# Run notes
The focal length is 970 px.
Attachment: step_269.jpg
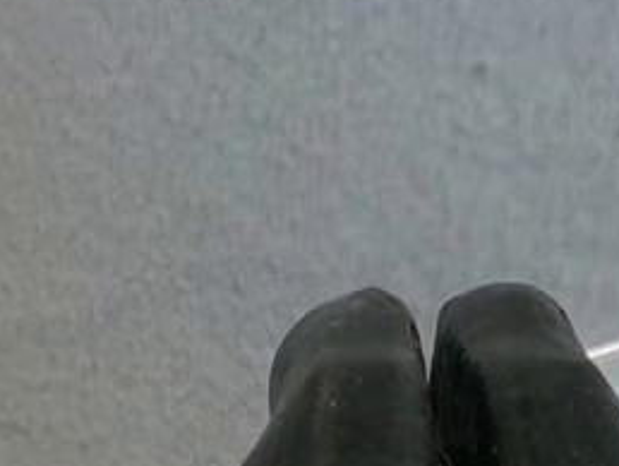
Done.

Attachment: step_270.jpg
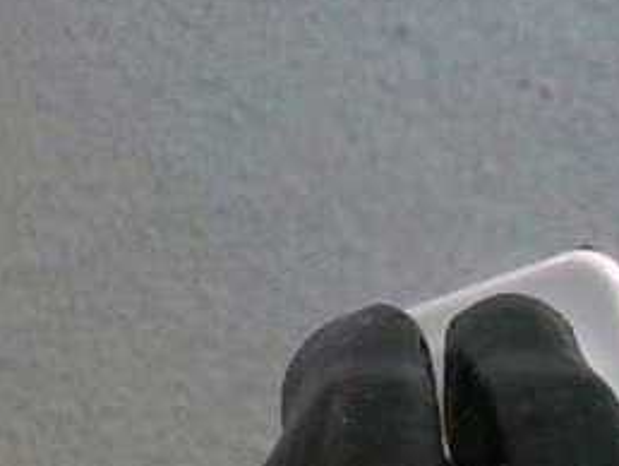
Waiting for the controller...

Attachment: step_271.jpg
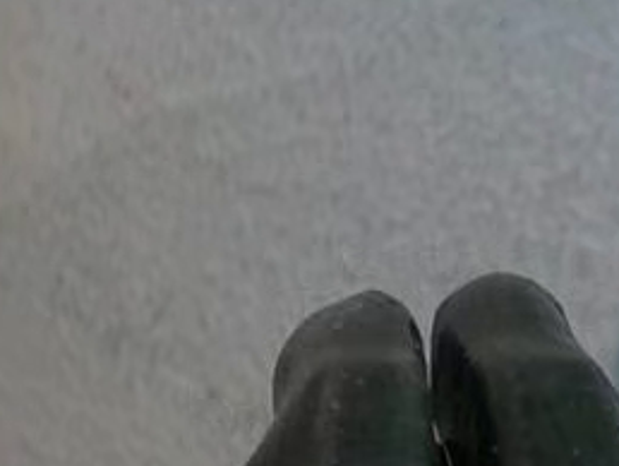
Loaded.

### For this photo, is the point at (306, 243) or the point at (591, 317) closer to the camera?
the point at (591, 317)

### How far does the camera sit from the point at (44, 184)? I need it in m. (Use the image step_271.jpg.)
0.204 m

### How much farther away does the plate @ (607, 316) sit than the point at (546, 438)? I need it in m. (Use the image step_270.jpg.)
0.056 m

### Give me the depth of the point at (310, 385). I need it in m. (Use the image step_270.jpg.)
0.080 m

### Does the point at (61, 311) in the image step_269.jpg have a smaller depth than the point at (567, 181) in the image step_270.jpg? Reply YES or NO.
NO

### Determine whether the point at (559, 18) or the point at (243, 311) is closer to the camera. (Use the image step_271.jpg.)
the point at (559, 18)

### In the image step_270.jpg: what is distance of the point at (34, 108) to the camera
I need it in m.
0.192 m

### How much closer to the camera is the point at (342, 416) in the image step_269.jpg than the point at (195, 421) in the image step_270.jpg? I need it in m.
0.092 m

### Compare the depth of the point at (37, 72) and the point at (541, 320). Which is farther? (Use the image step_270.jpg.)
the point at (37, 72)

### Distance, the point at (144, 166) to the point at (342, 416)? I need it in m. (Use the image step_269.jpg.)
0.102 m

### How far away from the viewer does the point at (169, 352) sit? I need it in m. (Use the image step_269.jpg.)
0.154 m

